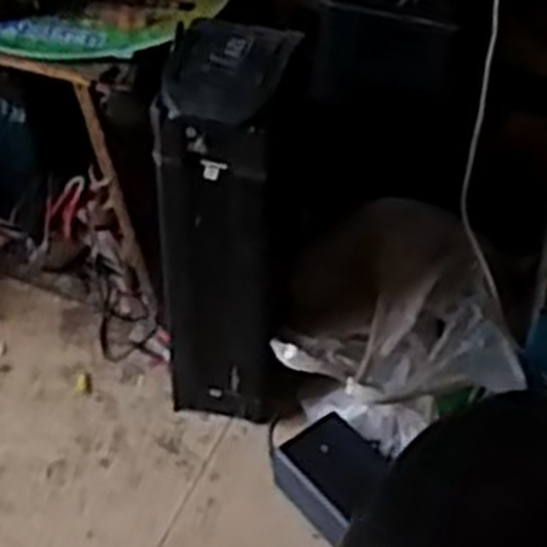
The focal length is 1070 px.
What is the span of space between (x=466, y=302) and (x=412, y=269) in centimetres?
5.7

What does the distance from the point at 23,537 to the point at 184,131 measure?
0.391 metres

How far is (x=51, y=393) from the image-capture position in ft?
3.367

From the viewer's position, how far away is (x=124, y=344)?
106.0 centimetres

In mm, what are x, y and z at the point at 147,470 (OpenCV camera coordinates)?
(-115, 180, 967)

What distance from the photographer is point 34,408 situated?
1.017 meters

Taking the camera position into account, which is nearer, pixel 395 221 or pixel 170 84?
pixel 170 84

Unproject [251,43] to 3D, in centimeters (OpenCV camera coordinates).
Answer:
(-1.6, -16.5, 79.9)

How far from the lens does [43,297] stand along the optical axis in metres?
1.110

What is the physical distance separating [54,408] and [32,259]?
178mm

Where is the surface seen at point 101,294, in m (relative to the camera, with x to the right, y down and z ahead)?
(-0.174, 0.022, 1.099)

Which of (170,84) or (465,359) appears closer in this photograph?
(170,84)

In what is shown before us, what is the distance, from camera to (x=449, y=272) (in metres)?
0.927

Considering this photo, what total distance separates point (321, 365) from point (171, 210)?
175 mm

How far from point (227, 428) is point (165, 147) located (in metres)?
0.319

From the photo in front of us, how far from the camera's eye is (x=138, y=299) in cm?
108.6

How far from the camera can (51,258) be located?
1.103 metres

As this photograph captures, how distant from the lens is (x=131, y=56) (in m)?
0.906

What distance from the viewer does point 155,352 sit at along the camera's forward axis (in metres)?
1.049

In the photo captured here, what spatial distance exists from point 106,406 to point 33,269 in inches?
7.43
